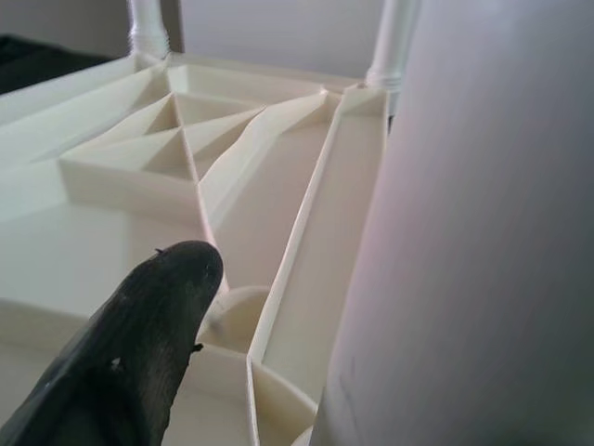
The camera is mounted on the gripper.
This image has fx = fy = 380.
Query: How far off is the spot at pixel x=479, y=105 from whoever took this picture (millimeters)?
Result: That's 68 millimeters.
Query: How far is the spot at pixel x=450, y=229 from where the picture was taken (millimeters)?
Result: Roughly 69 millimeters.
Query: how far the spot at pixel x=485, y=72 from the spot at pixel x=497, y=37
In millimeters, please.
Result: Best guess: 32 millimeters.
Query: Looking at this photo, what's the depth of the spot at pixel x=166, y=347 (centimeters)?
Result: Depth: 6.8 centimeters.
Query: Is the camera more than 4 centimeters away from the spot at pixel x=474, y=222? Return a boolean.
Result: true
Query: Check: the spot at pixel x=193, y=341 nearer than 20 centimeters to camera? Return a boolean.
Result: true
